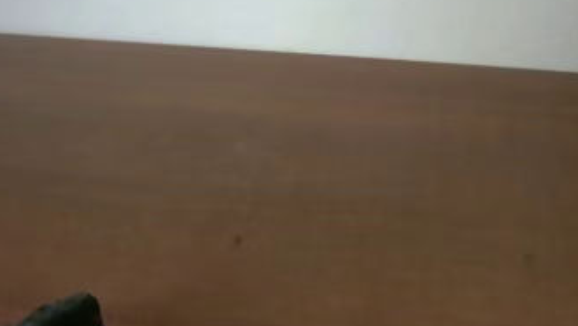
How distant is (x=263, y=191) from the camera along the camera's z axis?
423mm

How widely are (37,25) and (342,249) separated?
1.673 ft

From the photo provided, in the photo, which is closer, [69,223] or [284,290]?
[284,290]

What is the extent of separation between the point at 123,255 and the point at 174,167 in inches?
3.77

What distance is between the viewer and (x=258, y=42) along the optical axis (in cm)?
64.4

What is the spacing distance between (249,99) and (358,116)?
0.352ft

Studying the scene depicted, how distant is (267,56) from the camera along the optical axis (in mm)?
628

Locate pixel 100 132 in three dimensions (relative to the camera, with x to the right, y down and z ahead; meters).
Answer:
(-0.154, -0.027, 0.506)

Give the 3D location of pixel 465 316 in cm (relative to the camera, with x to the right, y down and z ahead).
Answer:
(9.9, 8.6, 31.4)

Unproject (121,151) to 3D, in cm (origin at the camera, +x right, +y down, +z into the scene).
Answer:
(-13.0, -1.0, 48.0)

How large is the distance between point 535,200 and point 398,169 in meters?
0.105

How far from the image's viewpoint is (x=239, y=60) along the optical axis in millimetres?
625

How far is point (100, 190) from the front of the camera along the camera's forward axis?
17.21 inches

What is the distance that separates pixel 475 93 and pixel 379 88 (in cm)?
9.5

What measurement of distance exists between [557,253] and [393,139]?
0.560 feet

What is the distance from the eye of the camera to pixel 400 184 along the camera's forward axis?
0.421 m

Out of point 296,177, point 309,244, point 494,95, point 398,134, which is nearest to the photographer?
point 309,244

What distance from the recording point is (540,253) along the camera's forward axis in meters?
0.350

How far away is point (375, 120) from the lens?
50.5 cm

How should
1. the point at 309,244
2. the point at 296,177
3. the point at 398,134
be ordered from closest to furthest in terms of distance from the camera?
the point at 309,244 → the point at 296,177 → the point at 398,134

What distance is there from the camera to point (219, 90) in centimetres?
56.5

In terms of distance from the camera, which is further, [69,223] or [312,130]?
[312,130]

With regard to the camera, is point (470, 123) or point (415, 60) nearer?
point (470, 123)
